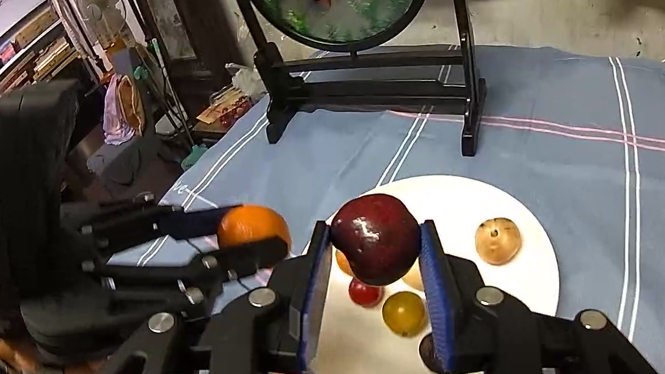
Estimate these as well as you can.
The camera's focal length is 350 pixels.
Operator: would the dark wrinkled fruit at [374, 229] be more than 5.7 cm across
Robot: nope
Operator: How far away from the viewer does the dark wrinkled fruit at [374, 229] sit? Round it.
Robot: It's roughly 11 cm from the lens.
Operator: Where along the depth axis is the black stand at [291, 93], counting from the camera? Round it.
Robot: Roughly 62 cm.
